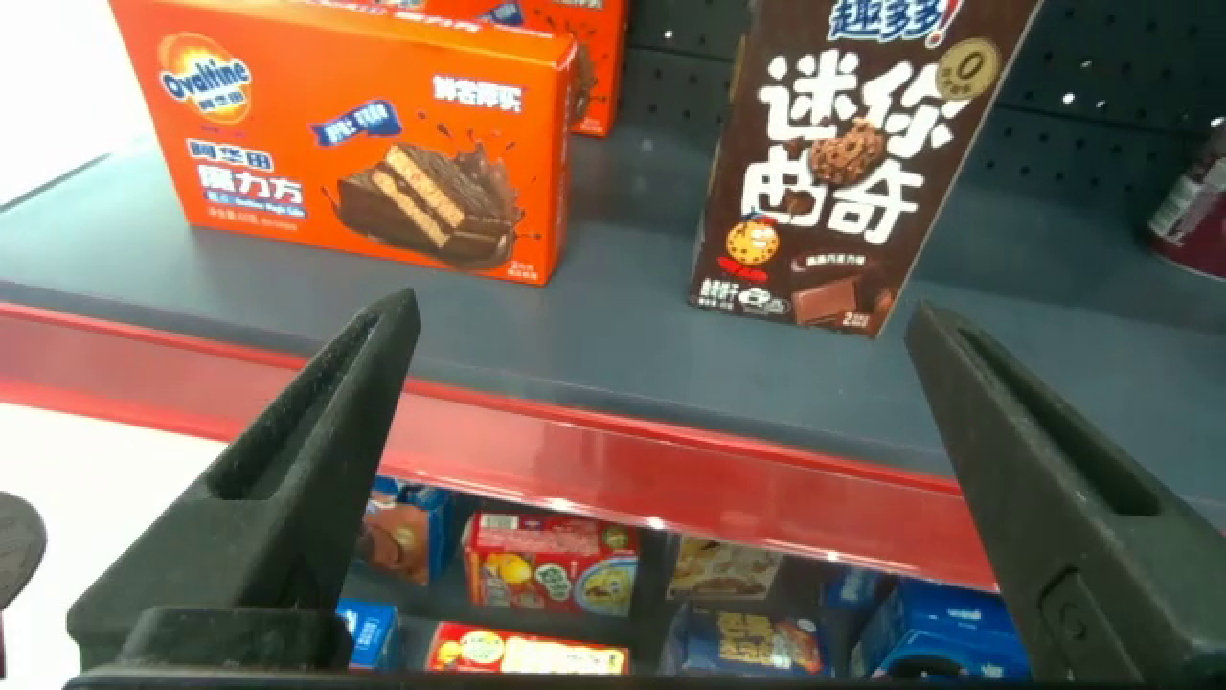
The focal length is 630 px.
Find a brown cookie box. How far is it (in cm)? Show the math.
Location: (866, 89)
Edge pixels: (727, 119), (954, 174)
Apparent size = sqrt((954 - 727)**2 + (174 - 119)**2) = 234 px
Actual size ~ 8.9 cm
Depth = focal length * actual size / apparent size = 630 * 8.9 / 234 = 24.0 cm
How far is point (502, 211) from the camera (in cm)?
26.2
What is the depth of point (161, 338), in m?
0.23
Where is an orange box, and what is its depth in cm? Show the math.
Location: (359, 121)
Edge pixels: (143, 95), (563, 161)
Apparent size = sqrt((563 - 143)**2 + (161 - 95)**2) = 425 px
Actual size ~ 17.7 cm
Depth = focal length * actual size / apparent size = 630 * 17.7 / 425 = 26.2 cm
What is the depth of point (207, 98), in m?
0.25
